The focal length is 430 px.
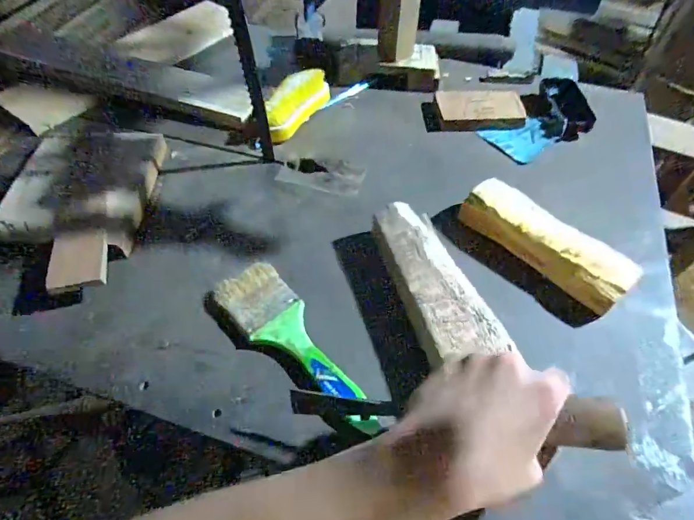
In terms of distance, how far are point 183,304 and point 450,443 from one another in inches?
11.07

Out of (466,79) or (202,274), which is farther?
(466,79)

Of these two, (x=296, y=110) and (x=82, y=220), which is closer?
(x=82, y=220)

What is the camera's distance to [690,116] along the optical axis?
1021 mm

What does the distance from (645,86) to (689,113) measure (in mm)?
118

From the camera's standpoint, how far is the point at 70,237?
41.2 cm

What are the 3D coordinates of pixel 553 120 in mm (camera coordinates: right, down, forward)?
(277, -187, 574)

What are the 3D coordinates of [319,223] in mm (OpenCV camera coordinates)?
(-31, -42, 496)

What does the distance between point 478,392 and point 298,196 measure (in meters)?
0.33

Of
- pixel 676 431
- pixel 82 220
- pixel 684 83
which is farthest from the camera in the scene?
pixel 684 83

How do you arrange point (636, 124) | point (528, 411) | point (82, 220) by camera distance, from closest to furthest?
point (528, 411)
point (82, 220)
point (636, 124)

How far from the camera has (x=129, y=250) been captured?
0.43 m

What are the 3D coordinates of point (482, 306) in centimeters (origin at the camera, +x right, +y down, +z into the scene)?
(12.1, 4.1, 38.1)

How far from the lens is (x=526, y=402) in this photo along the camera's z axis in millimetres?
258

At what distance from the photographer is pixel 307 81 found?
56.9cm

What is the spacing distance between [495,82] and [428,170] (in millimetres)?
223

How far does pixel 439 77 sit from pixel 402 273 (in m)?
0.39

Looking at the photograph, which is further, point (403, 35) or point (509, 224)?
point (403, 35)

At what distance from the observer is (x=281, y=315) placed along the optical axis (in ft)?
1.30

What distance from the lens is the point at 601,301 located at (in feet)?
1.33

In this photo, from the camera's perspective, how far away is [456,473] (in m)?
0.26

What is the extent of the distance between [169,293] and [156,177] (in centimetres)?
16.3

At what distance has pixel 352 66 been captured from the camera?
0.63 m
